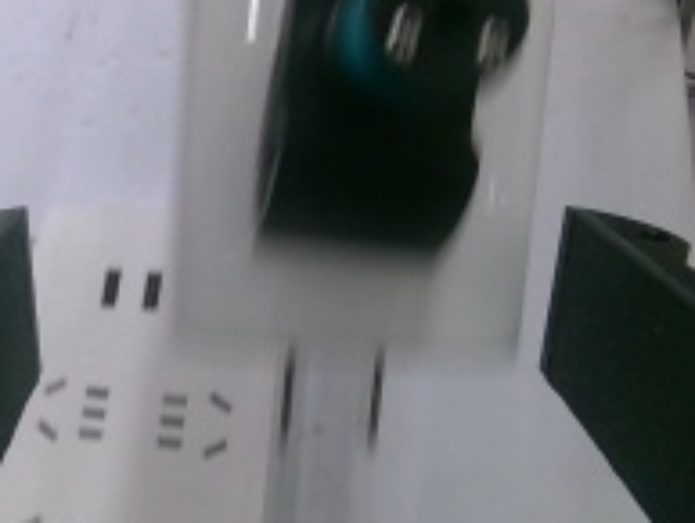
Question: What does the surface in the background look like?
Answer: It is a pale, whitish surface with a few faint marks.

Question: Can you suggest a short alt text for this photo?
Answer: Gripper's view of a white socket panel

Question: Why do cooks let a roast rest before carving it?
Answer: Resting helps the meat hold on to its juices when it is sliced.

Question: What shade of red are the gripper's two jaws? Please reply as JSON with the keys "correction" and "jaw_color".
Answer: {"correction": "The jaws are not red", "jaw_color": "black"}

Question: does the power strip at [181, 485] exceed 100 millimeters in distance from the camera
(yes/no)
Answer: yes

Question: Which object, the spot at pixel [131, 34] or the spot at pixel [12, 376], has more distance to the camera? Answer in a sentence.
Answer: That's the spot at pixel [131, 34].

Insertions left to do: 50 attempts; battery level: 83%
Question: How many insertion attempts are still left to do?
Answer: There are 50 attempts left to do.

